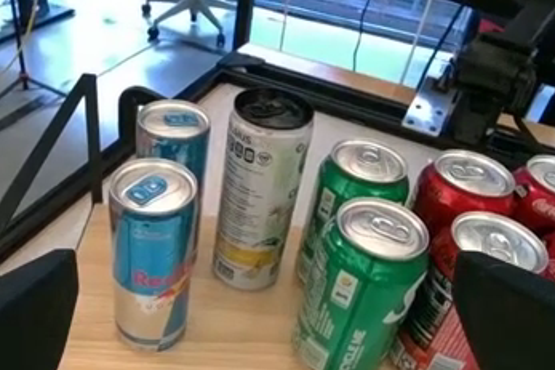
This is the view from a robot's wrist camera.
After mirroring the image left-to-right, would the green can at pixel (367, 273) sit to the right or left of the silver-blue can at pixel (154, 186)?
Left
Exchanging the green can at pixel (367, 273) with the silver-blue can at pixel (154, 186), does the green can at pixel (367, 273) travel toward the image's right or left side?
Left
